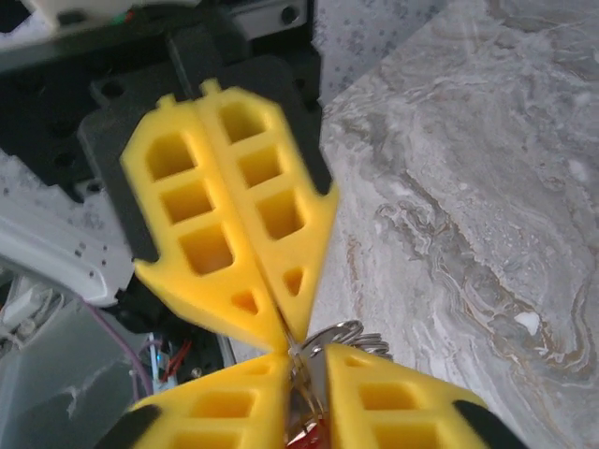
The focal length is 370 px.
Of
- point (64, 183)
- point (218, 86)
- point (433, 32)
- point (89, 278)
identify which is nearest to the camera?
point (218, 86)

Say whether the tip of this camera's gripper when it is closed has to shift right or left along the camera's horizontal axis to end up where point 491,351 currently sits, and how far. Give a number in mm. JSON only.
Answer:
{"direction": "right", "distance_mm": 174}

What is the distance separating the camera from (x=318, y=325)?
0.44 meters

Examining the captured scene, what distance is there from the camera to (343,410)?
0.204ft

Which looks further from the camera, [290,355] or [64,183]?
[64,183]

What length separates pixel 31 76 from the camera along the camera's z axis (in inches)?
3.51

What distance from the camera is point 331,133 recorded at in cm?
65.2

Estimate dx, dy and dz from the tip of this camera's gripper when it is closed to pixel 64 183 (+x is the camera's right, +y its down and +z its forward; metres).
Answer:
(-0.078, -0.049, 0.024)

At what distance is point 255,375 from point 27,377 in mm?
862

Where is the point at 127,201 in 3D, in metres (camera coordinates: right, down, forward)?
(-0.039, -0.005, 0.082)

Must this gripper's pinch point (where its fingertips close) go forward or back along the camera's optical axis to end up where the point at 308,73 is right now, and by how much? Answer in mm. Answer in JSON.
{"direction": "forward", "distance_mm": 37}

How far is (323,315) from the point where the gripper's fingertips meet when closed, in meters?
0.36

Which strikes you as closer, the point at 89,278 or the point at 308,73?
the point at 308,73

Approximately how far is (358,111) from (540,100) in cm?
27.8

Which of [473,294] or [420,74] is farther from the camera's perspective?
[420,74]

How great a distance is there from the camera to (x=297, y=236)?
0.09 metres

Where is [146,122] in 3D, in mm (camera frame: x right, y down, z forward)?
(-36, -24, 86)

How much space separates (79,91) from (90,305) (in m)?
0.41

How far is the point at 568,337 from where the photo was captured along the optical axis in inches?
12.14

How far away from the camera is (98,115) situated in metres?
0.09

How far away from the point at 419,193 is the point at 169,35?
1.397 ft

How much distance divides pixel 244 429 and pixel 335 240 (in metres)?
0.45

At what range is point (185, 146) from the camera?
0.09 m

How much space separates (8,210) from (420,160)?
1.584 feet

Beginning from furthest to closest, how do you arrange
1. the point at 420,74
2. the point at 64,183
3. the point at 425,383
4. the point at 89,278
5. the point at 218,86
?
the point at 420,74 → the point at 89,278 → the point at 64,183 → the point at 218,86 → the point at 425,383

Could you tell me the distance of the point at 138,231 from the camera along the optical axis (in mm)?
81

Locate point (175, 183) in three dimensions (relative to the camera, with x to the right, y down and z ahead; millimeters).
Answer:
(-29, -9, 84)
